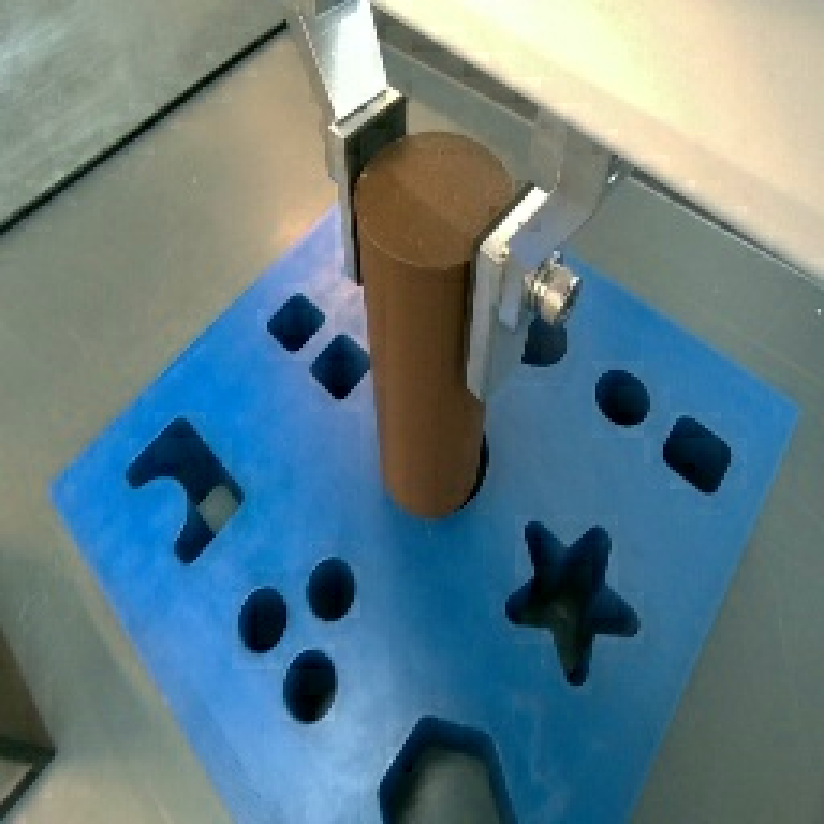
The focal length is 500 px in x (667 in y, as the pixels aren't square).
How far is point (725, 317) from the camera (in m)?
0.293
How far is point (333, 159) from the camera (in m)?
0.130
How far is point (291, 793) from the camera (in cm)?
16.0
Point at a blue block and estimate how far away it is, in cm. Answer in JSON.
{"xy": [465, 629], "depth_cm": 17.8}
